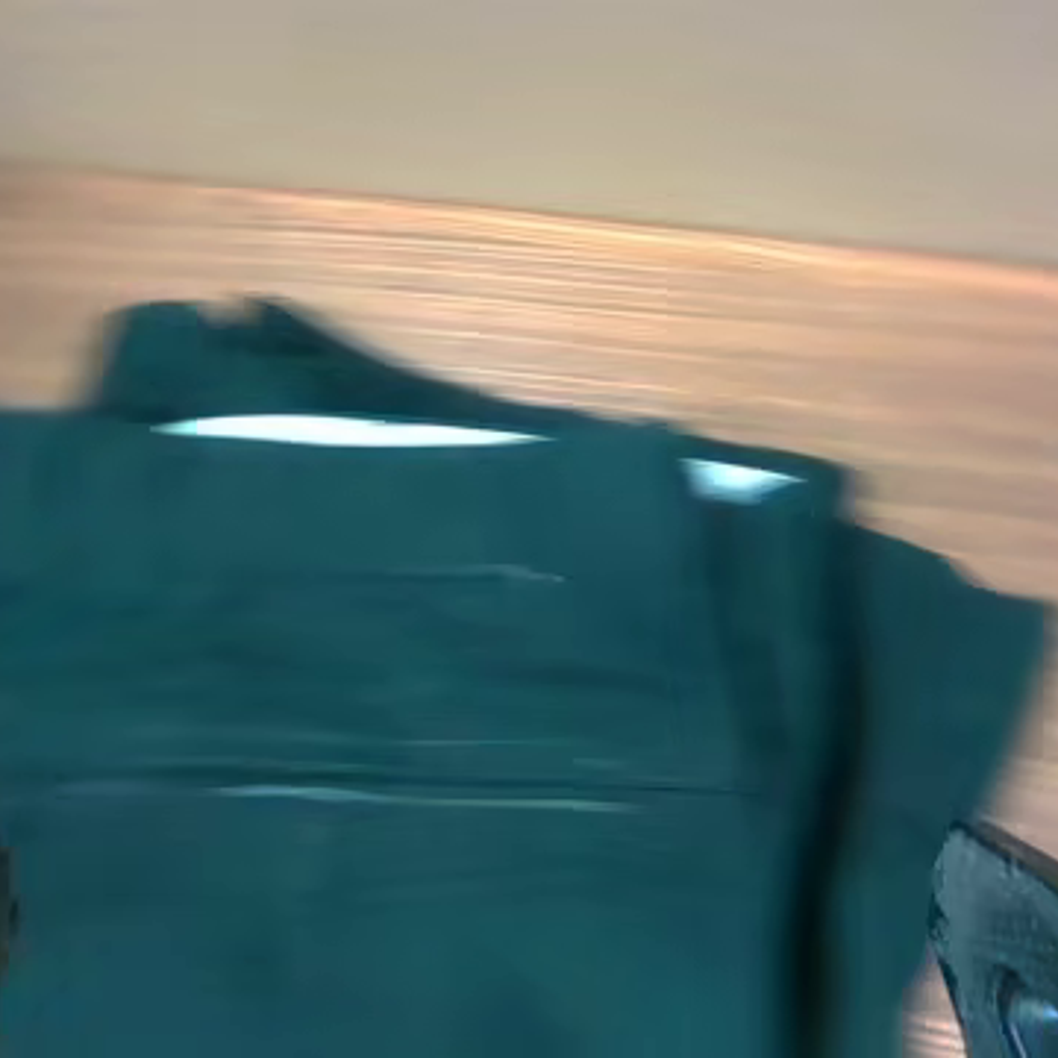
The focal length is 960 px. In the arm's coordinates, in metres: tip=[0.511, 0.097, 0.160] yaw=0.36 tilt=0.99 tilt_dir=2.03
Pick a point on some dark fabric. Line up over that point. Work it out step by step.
Dark fabric: pixel (468, 747)
Going straight down, the gripper lands at: (571, 994)
Offset right in the picture: about -0.026 m
Offset up in the picture: about 0.064 m
Picture right, in the arm's axes = (cos(yaw), sin(yaw)) = (cos(0.36), sin(0.36)) = (0.936, 0.352)
Picture up, in the arm's axes = (-sin(yaw), cos(yaw)) = (-0.352, 0.936)
Move = offset right * picture right + offset up * picture up = -0.026 * (0.936, 0.352) + 0.064 * (-0.352, 0.936) = (-0.047, 0.051) m
Target = tip + move = (0.511, 0.097) + (-0.047, 0.051) = (0.464, 0.148) m
Length of the move = sqrt((-0.047)^2 + 0.051^2) = 0.069 m
Lined up before the move (within 0.02 m)? 0.069 >= 0.02, so no
